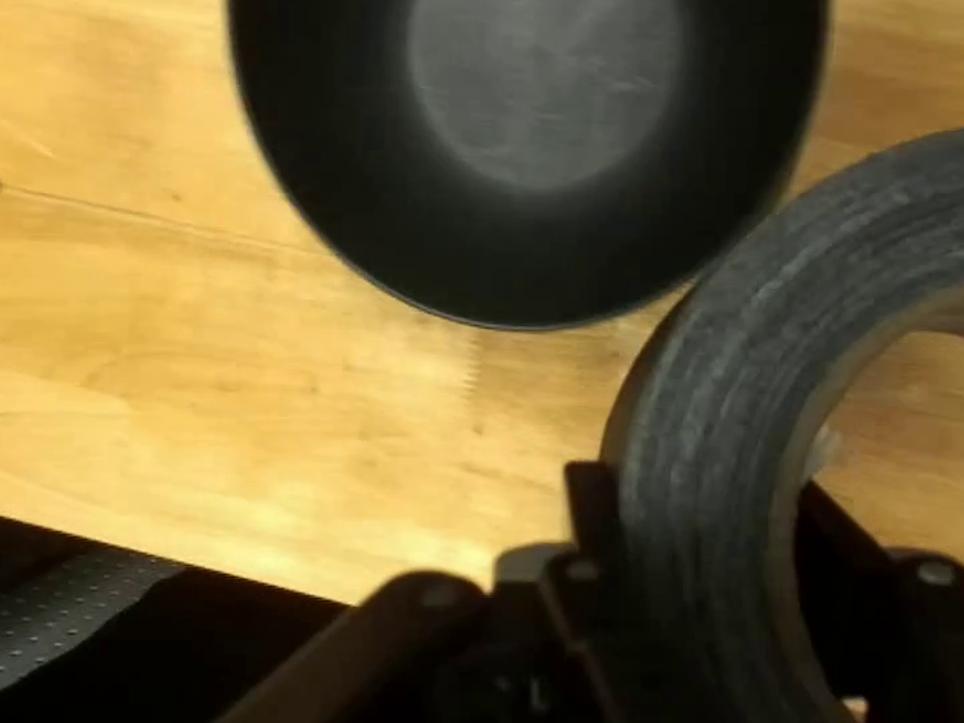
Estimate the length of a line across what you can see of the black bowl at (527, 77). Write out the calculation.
Physical size ≈ 16.0 cm
Edge pixels: (250, 122), (804, 122)
Size in pixels = 804 − 250 = 554 px
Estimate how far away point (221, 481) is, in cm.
42.0
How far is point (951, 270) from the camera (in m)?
0.140
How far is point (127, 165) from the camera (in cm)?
37.9
